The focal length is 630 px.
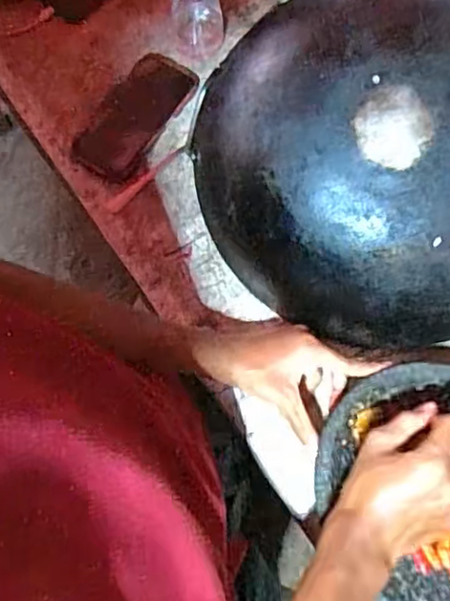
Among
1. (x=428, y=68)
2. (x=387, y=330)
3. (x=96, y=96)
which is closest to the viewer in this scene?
(x=428, y=68)

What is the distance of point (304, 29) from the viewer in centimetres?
57.9

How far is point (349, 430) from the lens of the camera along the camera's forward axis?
0.585 m

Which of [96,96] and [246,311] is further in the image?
[96,96]

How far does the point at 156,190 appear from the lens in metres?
0.701

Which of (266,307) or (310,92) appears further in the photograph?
(266,307)

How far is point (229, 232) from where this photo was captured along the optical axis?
631 mm

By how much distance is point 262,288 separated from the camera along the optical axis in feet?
2.134

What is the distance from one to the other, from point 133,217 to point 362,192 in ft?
0.900

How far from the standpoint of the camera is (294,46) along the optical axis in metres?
0.572

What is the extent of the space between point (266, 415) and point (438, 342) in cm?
18.8

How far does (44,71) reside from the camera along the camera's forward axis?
2.471 feet

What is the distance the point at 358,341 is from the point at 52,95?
465mm

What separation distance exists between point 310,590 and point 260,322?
0.900ft

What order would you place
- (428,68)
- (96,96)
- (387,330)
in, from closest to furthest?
(428,68)
(387,330)
(96,96)

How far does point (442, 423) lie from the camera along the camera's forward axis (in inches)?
20.17

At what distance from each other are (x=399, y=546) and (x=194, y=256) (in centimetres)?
33.9

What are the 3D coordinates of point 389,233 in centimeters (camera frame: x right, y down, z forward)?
(14.3, -6.2, 54.6)

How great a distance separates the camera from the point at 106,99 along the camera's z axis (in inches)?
29.37

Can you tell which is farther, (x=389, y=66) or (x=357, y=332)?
(x=357, y=332)

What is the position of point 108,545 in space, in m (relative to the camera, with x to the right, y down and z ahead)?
(-0.062, 0.127, 0.358)

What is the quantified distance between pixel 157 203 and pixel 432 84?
31.9 centimetres

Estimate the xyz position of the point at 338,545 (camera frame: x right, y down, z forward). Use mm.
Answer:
(82, 171, 485)
